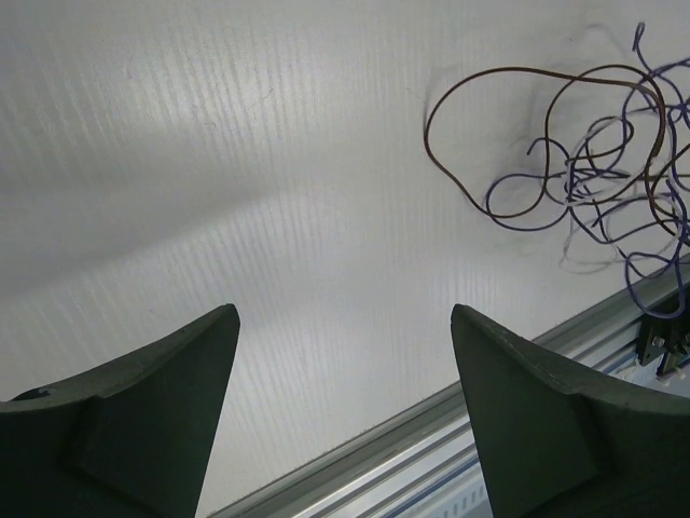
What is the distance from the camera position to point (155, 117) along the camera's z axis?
16.2 centimetres

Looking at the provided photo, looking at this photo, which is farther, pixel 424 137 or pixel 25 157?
pixel 424 137

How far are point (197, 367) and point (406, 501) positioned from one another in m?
0.297

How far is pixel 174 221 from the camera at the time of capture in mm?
179

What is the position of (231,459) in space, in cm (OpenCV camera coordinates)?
(-6.7, 11.0, 24.0)

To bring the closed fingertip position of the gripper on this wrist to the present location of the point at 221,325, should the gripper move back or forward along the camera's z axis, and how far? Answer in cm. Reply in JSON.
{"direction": "back", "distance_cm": 1.8}

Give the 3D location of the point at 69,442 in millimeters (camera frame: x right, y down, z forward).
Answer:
(-41, 26, 61)

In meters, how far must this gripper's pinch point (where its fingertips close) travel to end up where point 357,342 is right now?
0.111

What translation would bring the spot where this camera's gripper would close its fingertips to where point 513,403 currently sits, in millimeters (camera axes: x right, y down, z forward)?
(39, 14, -54)

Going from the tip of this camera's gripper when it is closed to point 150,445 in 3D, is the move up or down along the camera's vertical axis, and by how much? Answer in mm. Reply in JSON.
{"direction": "down", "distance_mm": 19}

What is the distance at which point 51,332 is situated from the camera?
0.171 m

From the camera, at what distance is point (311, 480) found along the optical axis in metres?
0.281

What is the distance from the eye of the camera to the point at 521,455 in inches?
3.59

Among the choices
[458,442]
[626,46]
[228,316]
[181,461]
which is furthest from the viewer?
[458,442]

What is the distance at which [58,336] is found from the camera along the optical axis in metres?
0.173

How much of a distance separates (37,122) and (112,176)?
0.028 metres

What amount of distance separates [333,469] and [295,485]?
2.8cm

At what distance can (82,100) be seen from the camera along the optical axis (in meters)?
0.149

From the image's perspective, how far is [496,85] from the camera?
0.787ft

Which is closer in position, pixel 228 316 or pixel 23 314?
pixel 228 316

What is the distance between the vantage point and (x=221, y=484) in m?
0.243

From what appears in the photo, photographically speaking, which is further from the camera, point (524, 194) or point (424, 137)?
point (524, 194)

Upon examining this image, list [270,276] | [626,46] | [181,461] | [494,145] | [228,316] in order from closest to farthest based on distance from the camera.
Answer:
[181,461] → [228,316] → [270,276] → [494,145] → [626,46]

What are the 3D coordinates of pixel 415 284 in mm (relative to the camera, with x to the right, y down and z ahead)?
(42, 11, 263)

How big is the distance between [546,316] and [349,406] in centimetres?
18.9

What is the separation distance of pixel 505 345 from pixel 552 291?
0.894 feet

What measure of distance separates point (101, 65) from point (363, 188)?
0.123 meters
